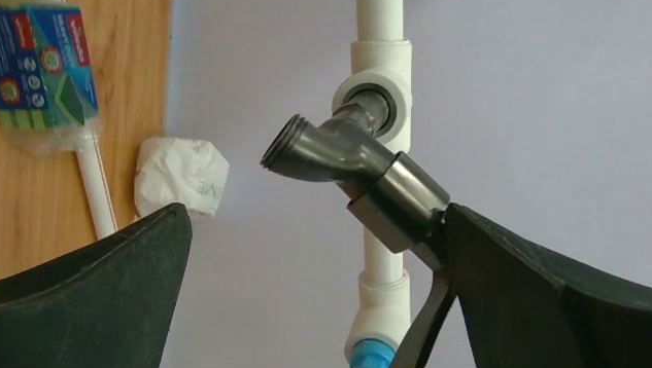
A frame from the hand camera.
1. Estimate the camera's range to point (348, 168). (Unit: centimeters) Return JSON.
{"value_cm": 13.9}
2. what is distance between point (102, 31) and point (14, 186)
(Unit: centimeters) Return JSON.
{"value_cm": 23.5}
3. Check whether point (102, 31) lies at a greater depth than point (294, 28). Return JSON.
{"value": false}
